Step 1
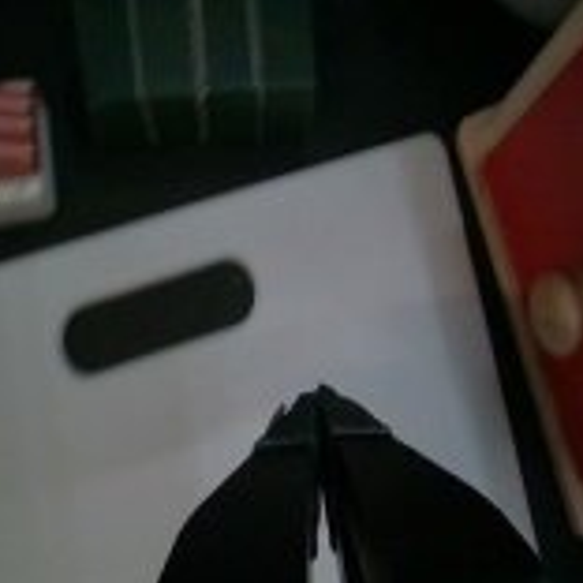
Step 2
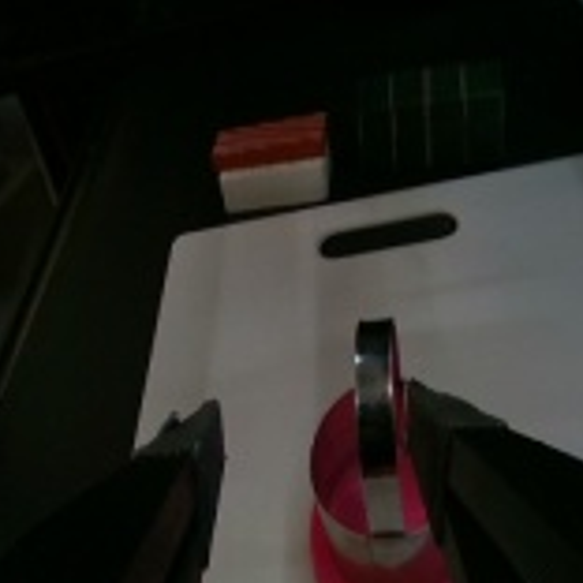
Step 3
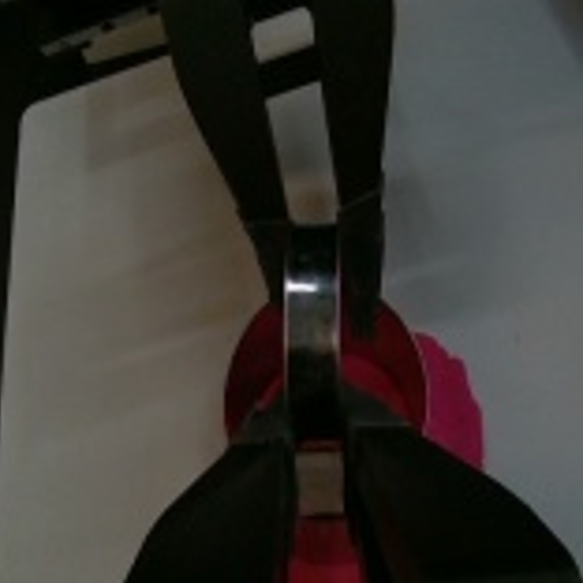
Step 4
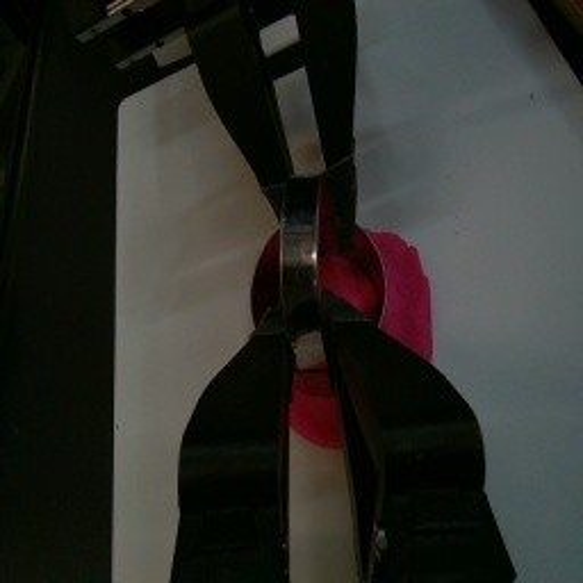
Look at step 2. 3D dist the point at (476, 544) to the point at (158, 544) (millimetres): 65
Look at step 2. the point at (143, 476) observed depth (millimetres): 101
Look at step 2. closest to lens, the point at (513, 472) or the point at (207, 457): point at (513, 472)
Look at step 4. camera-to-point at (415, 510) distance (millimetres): 69
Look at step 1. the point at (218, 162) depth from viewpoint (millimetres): 266
